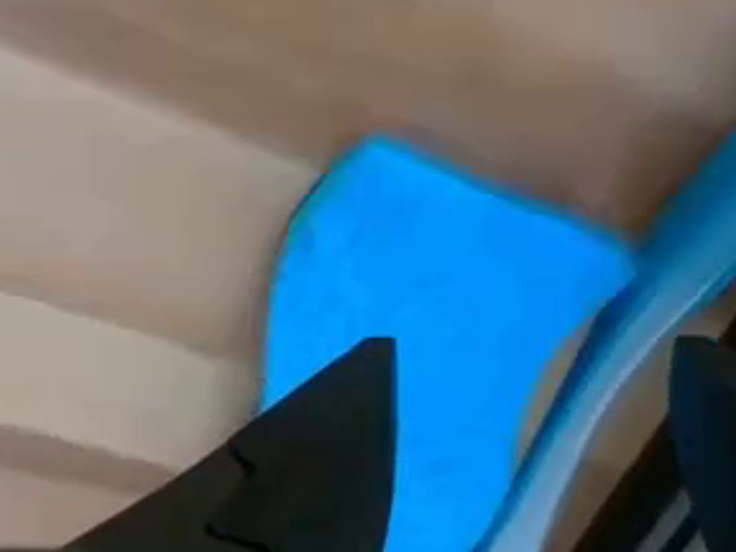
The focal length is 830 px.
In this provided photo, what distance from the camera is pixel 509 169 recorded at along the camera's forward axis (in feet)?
0.64

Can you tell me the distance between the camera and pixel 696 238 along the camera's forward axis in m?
0.17

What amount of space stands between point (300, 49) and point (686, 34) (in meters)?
0.09

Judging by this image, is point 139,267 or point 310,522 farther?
point 139,267

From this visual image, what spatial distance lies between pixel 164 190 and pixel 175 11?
0.134ft

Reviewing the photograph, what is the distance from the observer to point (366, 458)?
87mm

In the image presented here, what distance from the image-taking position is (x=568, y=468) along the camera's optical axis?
0.20 metres

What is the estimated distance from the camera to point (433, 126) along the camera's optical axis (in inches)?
7.38

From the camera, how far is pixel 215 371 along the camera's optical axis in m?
0.22

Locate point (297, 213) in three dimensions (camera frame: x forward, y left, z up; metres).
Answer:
(0.184, 0.015, 0.014)

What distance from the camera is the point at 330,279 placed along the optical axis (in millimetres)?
181

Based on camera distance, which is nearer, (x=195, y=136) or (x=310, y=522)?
(x=310, y=522)

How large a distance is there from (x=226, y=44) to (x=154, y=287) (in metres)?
0.06

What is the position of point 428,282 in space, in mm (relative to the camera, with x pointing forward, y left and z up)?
(181, -14, -1)

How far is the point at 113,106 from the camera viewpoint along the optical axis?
18.2 centimetres

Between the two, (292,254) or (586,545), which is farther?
(586,545)

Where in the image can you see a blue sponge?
[410, 364]

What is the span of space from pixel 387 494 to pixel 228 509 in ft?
0.12
